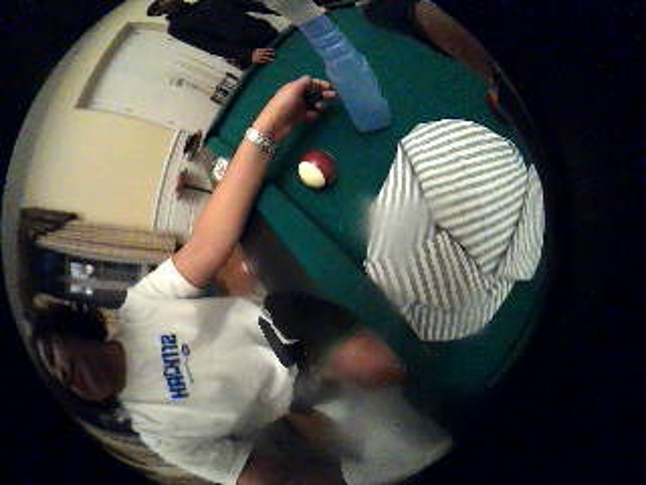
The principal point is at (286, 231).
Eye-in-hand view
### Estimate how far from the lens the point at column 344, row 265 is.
17.5 cm or so.

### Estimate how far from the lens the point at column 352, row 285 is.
16.5 cm or so.

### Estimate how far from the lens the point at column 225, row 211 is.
25.6 cm or so.

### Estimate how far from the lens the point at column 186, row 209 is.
202.7 cm or so.

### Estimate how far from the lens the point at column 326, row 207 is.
23.6 cm or so.

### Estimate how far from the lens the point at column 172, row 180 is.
179.7 cm or so.

